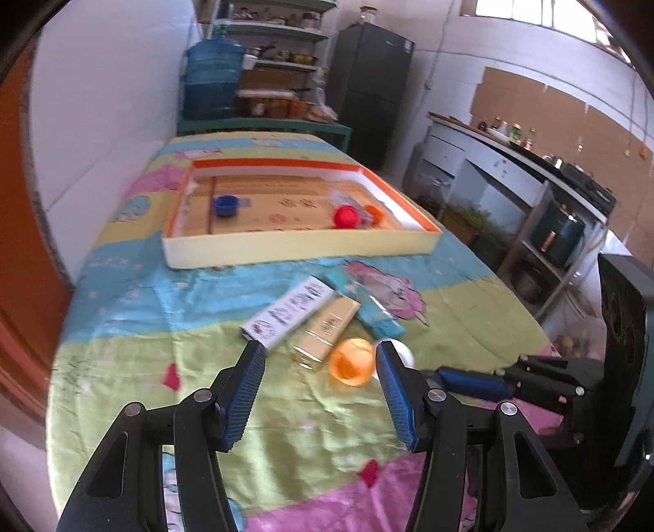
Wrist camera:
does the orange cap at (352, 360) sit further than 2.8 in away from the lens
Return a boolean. True
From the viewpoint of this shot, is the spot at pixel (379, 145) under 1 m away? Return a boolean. False
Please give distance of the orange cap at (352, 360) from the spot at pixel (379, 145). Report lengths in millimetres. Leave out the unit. 2470
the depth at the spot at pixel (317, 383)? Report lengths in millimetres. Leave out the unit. 153
